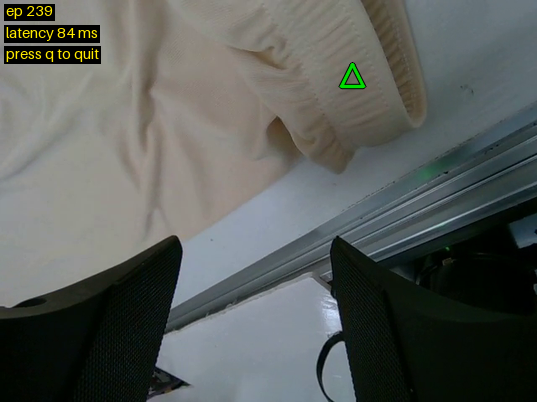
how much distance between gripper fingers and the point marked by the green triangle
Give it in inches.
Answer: Roughly 3.2 in.
